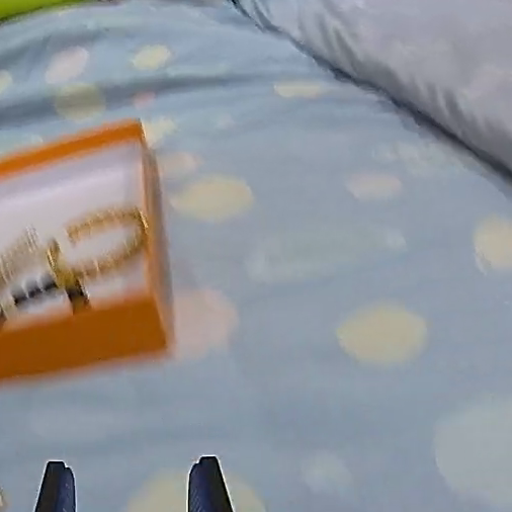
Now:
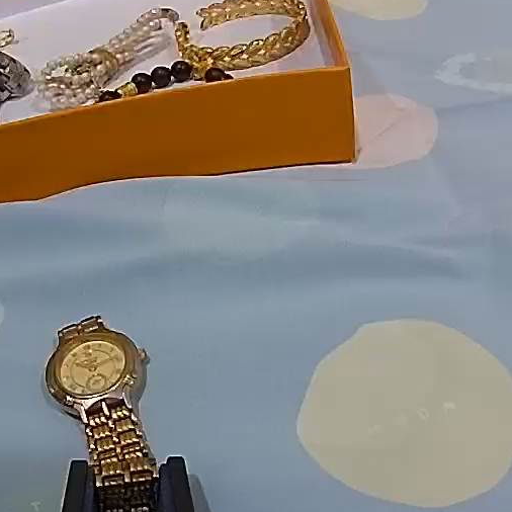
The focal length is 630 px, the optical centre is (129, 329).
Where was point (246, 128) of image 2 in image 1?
[85, 341]
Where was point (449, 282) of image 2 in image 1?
[226, 441]
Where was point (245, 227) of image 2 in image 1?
[86, 415]
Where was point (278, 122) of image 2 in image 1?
[108, 335]
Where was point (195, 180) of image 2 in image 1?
[54, 382]
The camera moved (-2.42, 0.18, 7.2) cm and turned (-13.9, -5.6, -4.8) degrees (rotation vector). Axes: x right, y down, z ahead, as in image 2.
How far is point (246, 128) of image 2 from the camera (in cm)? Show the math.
Same point in image 1: (85, 341)
Lens distortion: too large to triangulate
Estimated depth: about 17.1 cm
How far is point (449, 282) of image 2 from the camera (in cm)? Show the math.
Same point in image 1: (226, 441)
Lens distortion: too large to triangulate
Estimated depth: about 13.7 cm
